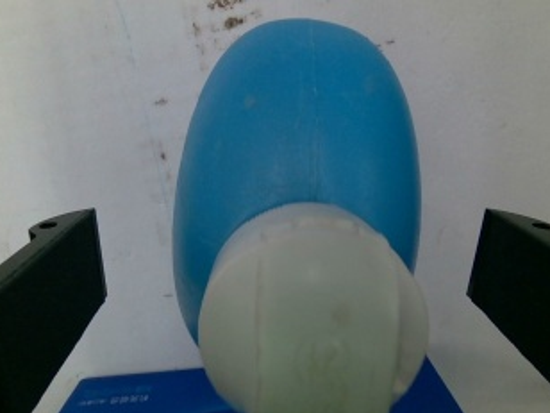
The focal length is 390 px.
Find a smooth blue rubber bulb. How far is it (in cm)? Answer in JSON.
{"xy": [300, 138], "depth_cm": 6.7}
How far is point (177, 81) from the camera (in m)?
0.225
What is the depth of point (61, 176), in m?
0.241
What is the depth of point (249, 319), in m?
0.049
